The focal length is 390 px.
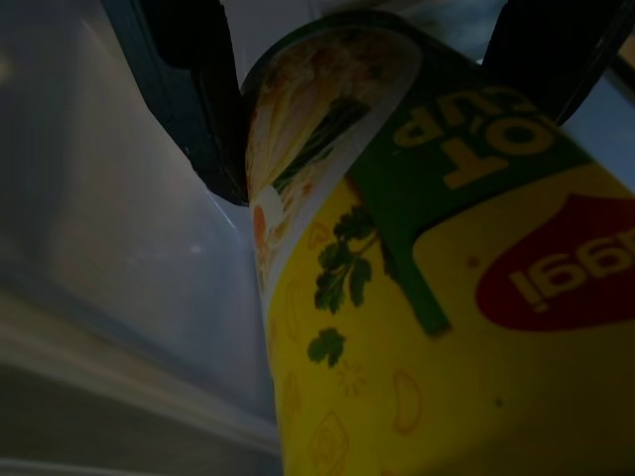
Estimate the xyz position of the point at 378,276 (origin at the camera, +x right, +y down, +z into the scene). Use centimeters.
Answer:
(1.0, 0.5, 6.3)

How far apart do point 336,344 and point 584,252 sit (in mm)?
38

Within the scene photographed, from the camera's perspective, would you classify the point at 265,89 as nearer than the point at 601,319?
No

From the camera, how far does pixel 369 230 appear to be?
2.58 inches

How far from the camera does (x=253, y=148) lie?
7.4cm

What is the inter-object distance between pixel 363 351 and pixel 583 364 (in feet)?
0.093

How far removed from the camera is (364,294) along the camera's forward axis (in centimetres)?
6.3

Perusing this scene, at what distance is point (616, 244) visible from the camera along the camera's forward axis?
5.2cm

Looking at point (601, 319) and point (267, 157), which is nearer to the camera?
point (601, 319)

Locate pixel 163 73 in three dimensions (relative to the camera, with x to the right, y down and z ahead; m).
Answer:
(-0.024, -0.026, 0.060)

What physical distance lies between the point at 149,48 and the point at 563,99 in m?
0.072

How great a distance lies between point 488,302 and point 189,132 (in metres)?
0.058

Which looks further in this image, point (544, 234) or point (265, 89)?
point (265, 89)

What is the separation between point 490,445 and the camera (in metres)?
0.047

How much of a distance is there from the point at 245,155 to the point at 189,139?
0.013 meters

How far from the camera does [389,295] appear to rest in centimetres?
6.1

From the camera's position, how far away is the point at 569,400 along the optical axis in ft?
0.151

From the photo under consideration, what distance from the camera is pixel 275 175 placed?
0.223 feet

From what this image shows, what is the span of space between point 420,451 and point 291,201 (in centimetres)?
4.1

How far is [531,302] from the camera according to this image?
0.168ft

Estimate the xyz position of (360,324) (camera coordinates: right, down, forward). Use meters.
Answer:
(0.007, 0.013, 0.062)
